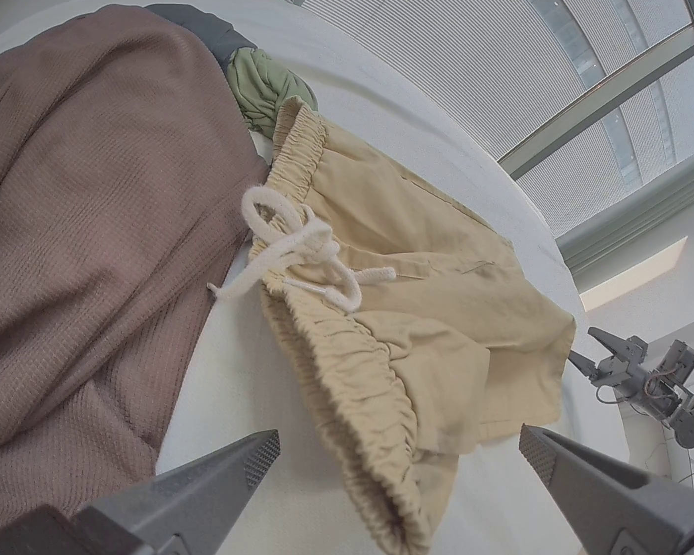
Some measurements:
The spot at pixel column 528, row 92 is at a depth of 36.7 in.
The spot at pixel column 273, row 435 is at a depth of 3.6 in.
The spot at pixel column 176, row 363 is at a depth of 4.4 in.
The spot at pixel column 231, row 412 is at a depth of 4.5 in.
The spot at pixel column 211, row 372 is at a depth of 4.8 in.
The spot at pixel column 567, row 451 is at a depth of 2.1 in.
